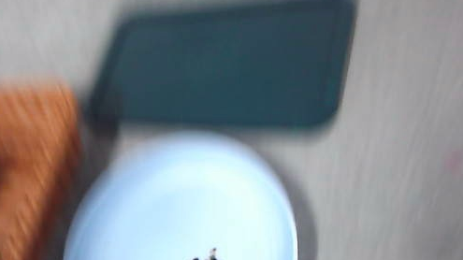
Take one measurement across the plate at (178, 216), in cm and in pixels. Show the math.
Physical size ≈ 20.2 cm
Edges: (65, 251), (293, 218)
Size in the image = √((293 − 65)² + (251 − 218)²) = 230 px
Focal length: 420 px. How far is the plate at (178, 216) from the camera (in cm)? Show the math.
Distance = focal length × physical size ÷ size in the image = 420 × 20.2 ÷ 230 = 36.9 cm
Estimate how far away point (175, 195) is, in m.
0.39
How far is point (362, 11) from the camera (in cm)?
38.2
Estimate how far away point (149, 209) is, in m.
0.39
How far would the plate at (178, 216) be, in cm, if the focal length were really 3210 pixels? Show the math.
Distance = focal length × physical size ÷ size in the image = 3210 × 20.2 ÷ 230 = 281.9 cm
